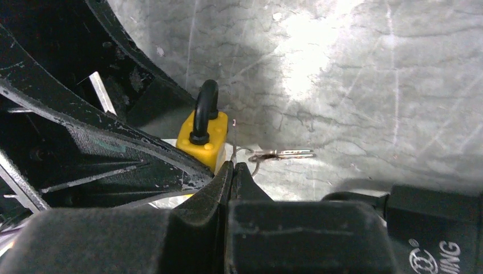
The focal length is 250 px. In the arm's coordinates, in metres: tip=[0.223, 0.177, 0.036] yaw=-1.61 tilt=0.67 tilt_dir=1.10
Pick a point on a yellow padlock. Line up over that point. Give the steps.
Yellow padlock: at (203, 131)
Going straight down, the gripper lands at: (260, 145)
Error right in the picture ≈ -0.009 m
Error up in the picture ≈ 0.030 m
Picture right, in the arm's axes = (cos(yaw), sin(yaw)) = (cos(-1.61), sin(-1.61)) = (-0.039, -0.999)
Picture up, in the arm's axes = (-sin(yaw), cos(yaw)) = (0.999, -0.039)
Move = error right × picture right + error up × picture up = -0.009 × (-0.039, -0.999) + 0.030 × (0.999, -0.039) = (0.030, 0.008) m
Goal = tip + move = (0.223, 0.177) + (0.030, 0.008) = (0.253, 0.185) m
Length of the move = √(0.030² + 0.008²) = 0.031 m
Lined up already (within 0.02 m)? 0.031 ≥ 0.02, so no
